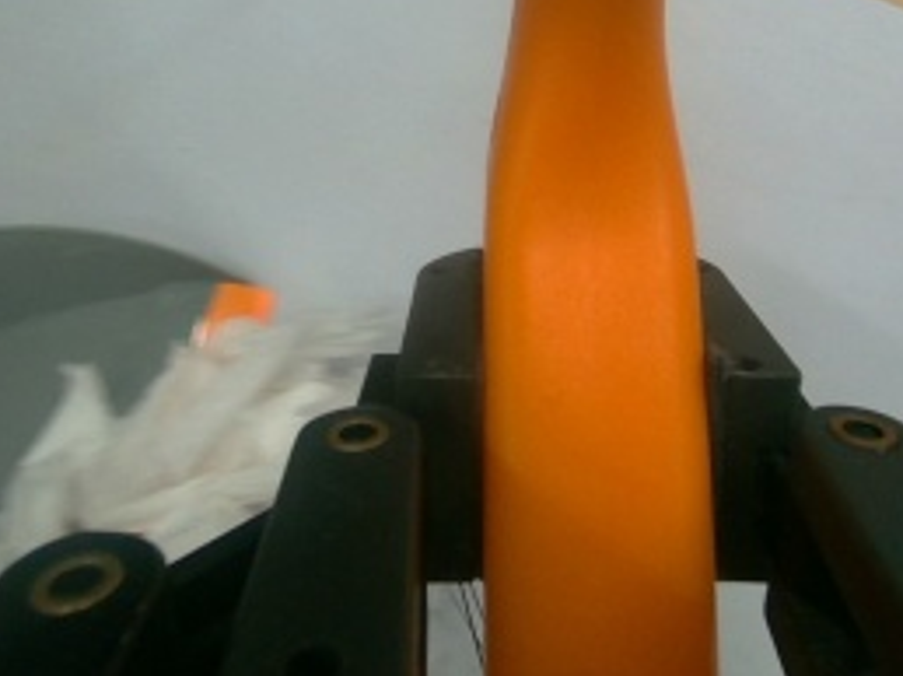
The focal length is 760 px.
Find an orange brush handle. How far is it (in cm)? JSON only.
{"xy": [596, 562], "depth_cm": 7.2}
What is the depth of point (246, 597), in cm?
5.3
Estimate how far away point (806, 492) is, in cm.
6.8
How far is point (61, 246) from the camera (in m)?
0.252
